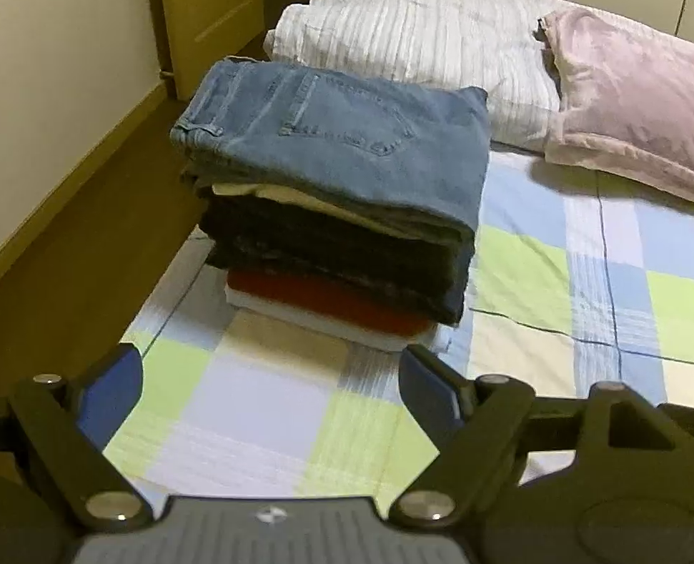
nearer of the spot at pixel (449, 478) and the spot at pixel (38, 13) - the spot at pixel (449, 478)
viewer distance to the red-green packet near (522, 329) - red-green packet not visible
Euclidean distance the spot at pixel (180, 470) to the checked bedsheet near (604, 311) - 22.5 inches
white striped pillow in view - yes
